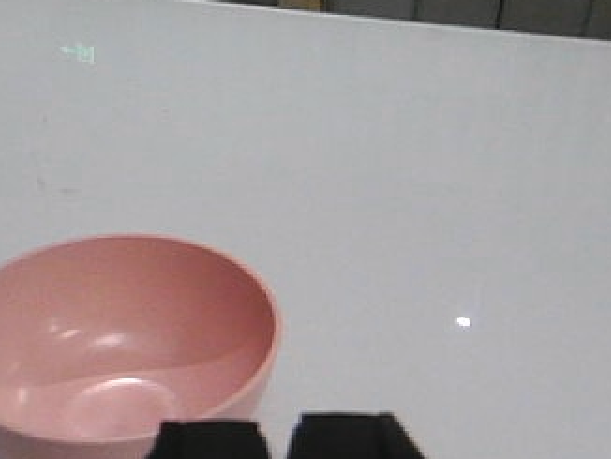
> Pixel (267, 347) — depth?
About 15.4 in
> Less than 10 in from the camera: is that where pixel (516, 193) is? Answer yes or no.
No
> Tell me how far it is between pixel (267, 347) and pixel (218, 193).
About 8.1 in
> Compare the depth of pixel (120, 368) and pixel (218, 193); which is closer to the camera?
Pixel (120, 368)
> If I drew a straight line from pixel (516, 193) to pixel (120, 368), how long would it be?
About 11.8 in
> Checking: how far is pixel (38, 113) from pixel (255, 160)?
About 6.7 in
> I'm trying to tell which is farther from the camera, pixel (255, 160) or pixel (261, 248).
Pixel (255, 160)
